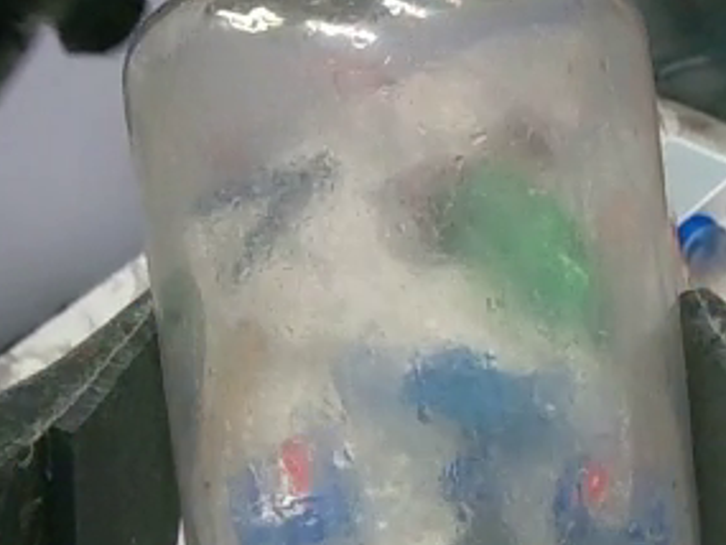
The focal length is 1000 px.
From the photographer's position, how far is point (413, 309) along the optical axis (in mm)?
105

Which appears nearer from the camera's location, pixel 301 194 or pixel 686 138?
pixel 301 194

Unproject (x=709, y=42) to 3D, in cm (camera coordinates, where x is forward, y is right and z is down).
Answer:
(61.9, 22.5, -15.0)

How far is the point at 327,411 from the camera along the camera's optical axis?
0.347 ft

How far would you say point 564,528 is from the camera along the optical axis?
0.105 m

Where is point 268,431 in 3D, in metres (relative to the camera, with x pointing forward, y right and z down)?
(0.108, -0.009, 0.016)

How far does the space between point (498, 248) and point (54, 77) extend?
748mm

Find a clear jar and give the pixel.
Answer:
[424, 301]

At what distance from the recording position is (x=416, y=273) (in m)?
0.105

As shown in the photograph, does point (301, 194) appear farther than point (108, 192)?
No

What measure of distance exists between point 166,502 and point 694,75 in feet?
2.036

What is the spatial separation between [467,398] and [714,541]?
3.8 cm

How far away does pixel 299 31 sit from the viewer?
0.106 m

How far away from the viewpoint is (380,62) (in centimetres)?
10.5

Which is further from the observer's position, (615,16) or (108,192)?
(108,192)

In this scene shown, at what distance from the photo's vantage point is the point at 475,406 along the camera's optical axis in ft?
0.341

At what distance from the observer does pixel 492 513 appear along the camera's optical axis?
0.103 m
